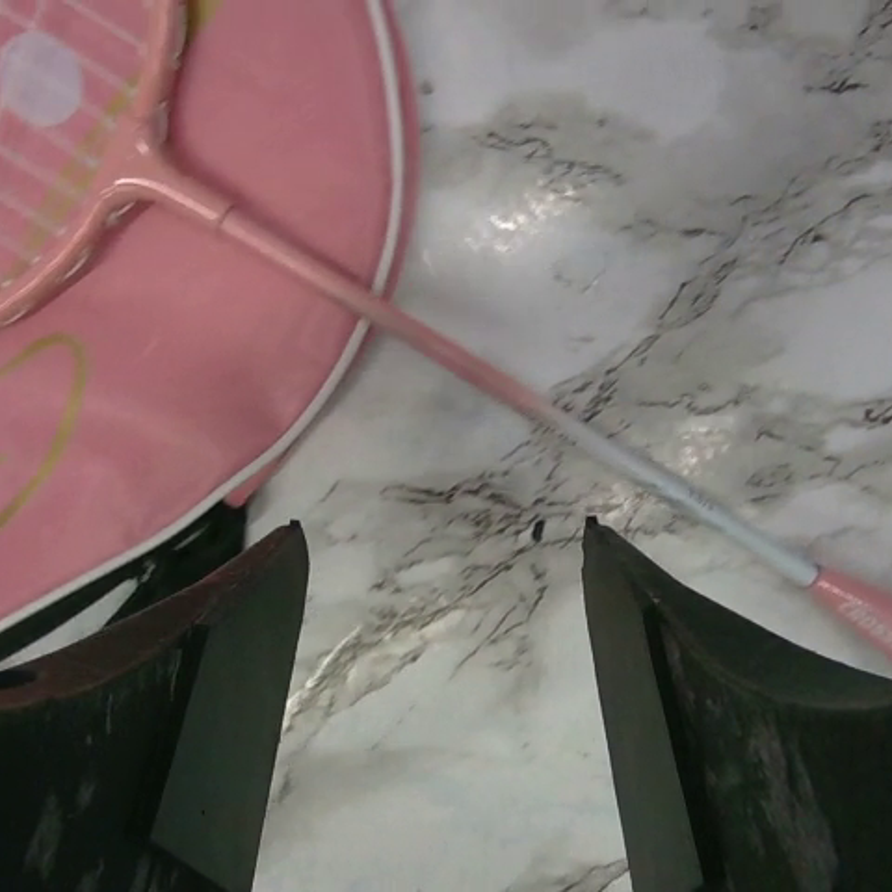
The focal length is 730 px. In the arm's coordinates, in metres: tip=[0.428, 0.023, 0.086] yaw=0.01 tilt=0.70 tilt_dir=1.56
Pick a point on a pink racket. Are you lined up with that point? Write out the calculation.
Pink racket: at (19, 110)
Spot straight below the gripper: (450, 477)
Error right in the picture ≈ -0.106 m
Error up in the picture ≈ 0.100 m
Picture right, in the arm's axes = (cos(yaw), sin(yaw)) = (cos(0.01), sin(0.01)) = (1.000, 0.010)
Picture up, in the arm's axes = (-sin(yaw), cos(yaw)) = (-0.010, 1.000)
Move = error right × picture right + error up × picture up = -0.106 × (1.000, 0.010) + 0.100 × (-0.010, 1.000) = (-0.107, 0.099) m
Goal = tip + move = (0.428, 0.023) + (-0.107, 0.099) = (0.321, 0.122) m
Distance to move = √((-0.107)² + 0.099²) = 0.146 m
Lined up (within 0.02 m)? 0.146 ≥ 0.02, so no
